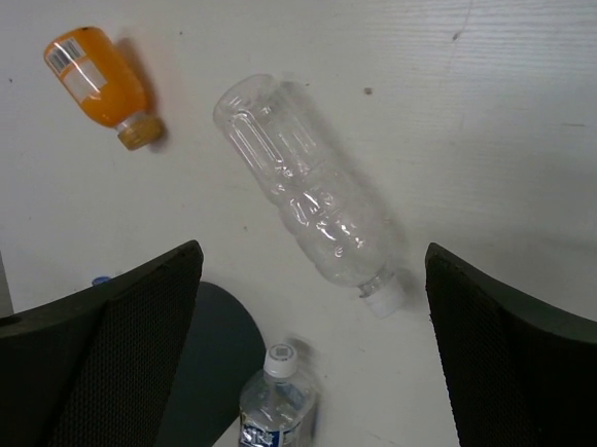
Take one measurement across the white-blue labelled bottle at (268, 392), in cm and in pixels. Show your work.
Physical size ≈ 7.8 cm
Edges: (241, 392), (318, 394)
Size in the image = sqrt((318 - 241)^2 + (394 - 392)^2) = 77 px
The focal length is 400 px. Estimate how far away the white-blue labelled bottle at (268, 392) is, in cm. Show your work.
Distance = focal length * physical size / size in the image = 400 * 7.8 / 77 = 40.5 cm
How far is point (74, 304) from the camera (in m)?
0.088
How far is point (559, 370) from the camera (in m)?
0.062
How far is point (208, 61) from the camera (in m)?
0.384
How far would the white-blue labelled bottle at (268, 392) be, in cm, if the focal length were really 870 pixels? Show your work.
Distance = focal length * physical size / size in the image = 870 * 7.8 / 77 = 88.1 cm
